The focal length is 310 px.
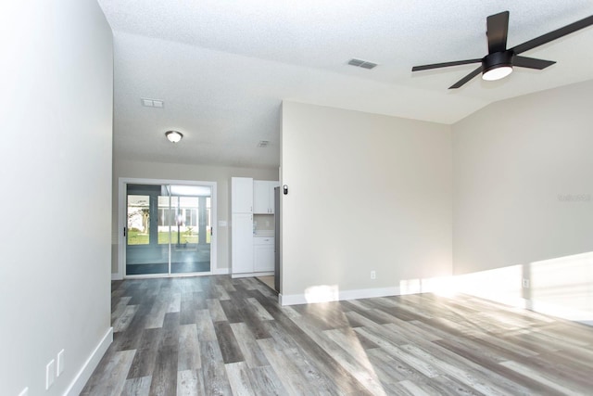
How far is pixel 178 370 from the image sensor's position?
250cm

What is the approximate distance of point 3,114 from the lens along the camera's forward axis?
1.31m

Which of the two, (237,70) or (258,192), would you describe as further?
(258,192)

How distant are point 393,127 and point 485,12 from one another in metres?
2.52

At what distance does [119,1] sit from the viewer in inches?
104

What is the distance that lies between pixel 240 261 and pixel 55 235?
16.4ft

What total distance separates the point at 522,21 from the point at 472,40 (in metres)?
0.43

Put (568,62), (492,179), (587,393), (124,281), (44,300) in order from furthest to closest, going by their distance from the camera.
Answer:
(124,281) → (492,179) → (568,62) → (587,393) → (44,300)

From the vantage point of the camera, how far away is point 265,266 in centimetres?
688

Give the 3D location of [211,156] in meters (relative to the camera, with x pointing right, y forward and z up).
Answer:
(-1.78, 6.48, 0.87)

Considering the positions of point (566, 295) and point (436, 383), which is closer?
point (436, 383)

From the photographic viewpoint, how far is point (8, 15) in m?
1.34

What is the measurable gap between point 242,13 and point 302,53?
35.4 inches

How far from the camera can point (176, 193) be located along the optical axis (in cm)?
689

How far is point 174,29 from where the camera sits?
3057mm

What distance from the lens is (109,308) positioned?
9.88 ft

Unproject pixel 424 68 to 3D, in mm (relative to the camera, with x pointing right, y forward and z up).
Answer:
(1189, 2865, 1202)

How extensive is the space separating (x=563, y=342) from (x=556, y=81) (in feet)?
9.96

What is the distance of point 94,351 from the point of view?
2.53 metres

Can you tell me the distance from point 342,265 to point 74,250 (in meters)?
3.49

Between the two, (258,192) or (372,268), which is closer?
(372,268)

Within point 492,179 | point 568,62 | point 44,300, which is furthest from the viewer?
point 492,179

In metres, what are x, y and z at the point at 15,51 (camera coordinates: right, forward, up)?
(-1.27, 1.40, 0.66)
